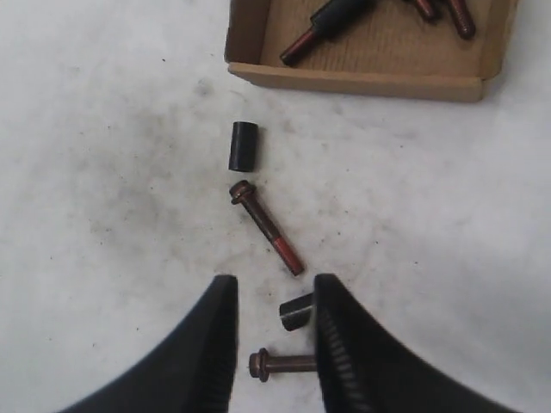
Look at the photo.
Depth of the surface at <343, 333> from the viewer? 8.5cm
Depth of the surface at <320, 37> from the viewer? 28.3cm
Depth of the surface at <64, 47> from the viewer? 38.1cm
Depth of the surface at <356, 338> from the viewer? 8.3cm
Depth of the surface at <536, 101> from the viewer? 24.2cm
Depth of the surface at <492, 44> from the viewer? 23.7cm
